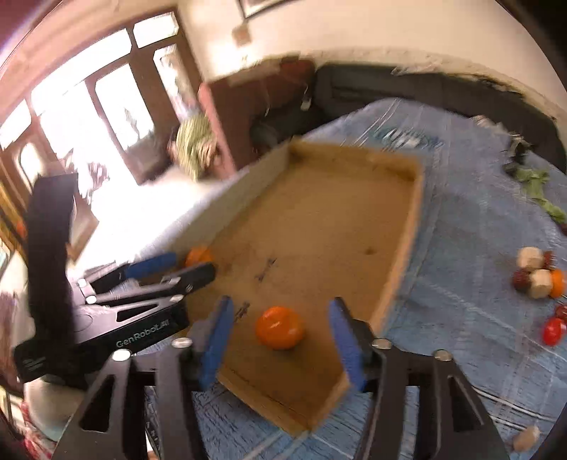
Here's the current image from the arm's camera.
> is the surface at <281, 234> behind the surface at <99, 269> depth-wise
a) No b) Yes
b
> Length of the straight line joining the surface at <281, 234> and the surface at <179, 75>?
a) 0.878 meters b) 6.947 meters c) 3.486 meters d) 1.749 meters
c
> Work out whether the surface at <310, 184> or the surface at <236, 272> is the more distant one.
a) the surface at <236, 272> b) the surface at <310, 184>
b
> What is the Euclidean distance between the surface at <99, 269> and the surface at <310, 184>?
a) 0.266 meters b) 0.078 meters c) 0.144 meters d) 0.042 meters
a
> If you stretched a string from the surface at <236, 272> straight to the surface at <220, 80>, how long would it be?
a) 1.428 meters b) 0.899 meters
a
